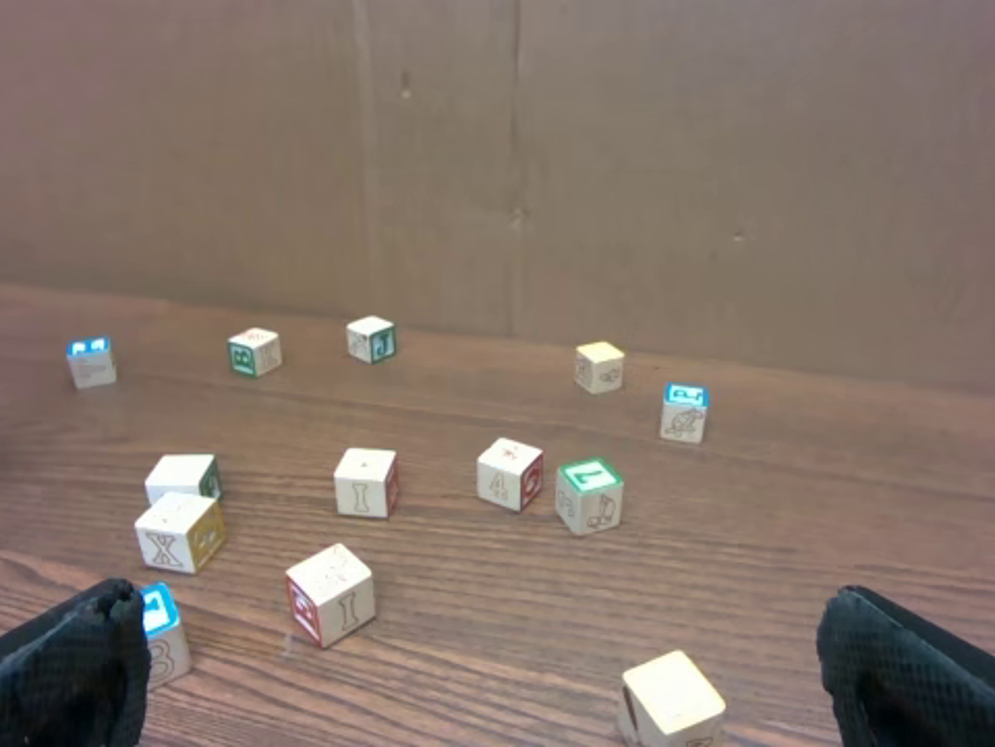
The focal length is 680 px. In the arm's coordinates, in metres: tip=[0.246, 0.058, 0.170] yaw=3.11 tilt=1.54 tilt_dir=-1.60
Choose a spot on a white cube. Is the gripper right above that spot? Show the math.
White cube: at (332, 598)
Where the gripper would land: below the picture
Offset right in the picture ≈ -0.076 m
Offset up in the picture ≈ 0.159 m
Picture right, in the arm's axes = (cos(yaw), sin(yaw)) = (cos(3.11), sin(3.11)) = (-1.000, 0.032)
Picture up, in the arm's axes = (-sin(yaw), cos(yaw)) = (-0.032, -1.000)
Move = offset right × picture right + offset up × picture up = -0.076 × (-1.000, 0.032) + 0.159 × (-0.032, -1.000) = (0.071, -0.161) m
Goal = tip + move = (0.246, 0.058) + (0.071, -0.161) = (0.317, -0.103) m
Length of the move = √(0.071² + (-0.161)²) = 0.176 m
Lined up (within 0.02 m)? 0.176 ≥ 0.02, so no
